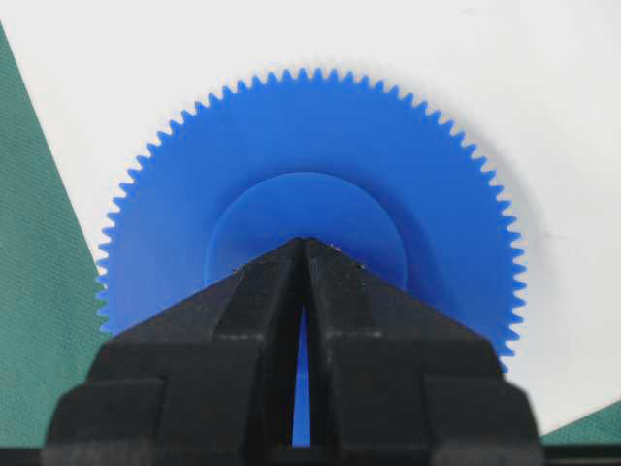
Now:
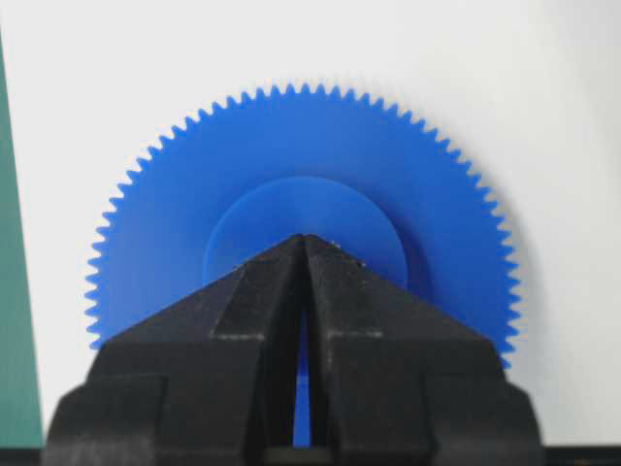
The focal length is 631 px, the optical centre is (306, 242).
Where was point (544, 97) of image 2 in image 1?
out of view
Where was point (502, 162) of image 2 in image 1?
out of view
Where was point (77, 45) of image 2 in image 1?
out of view
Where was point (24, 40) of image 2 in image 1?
out of view
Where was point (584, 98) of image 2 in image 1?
out of view
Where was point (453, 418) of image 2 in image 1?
on the gripper
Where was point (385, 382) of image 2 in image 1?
on the gripper
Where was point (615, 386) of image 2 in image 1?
out of view
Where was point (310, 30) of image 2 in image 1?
out of view
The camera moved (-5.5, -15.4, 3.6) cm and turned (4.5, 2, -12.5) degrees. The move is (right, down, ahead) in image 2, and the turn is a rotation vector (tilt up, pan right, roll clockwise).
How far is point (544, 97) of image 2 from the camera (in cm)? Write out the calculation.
In image 1: out of view, so can't triangulate
Depth ~ 20.2 cm
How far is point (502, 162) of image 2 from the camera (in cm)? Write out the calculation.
In image 1: out of view, so can't triangulate
Depth ~ 20.0 cm
